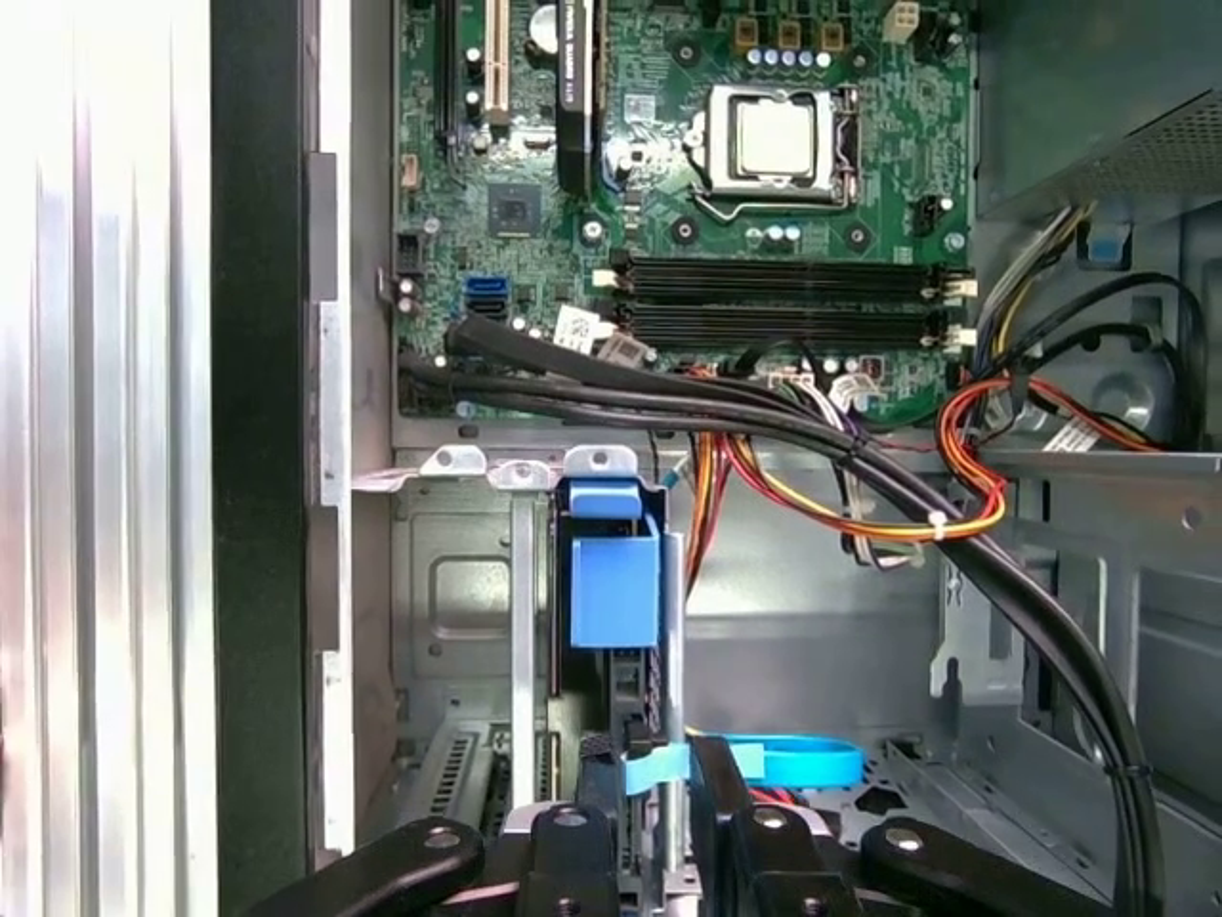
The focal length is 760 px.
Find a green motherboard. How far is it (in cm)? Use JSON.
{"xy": [485, 209], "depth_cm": 31.2}
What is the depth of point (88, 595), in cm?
32.0
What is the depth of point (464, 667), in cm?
32.8
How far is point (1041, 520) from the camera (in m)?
0.278
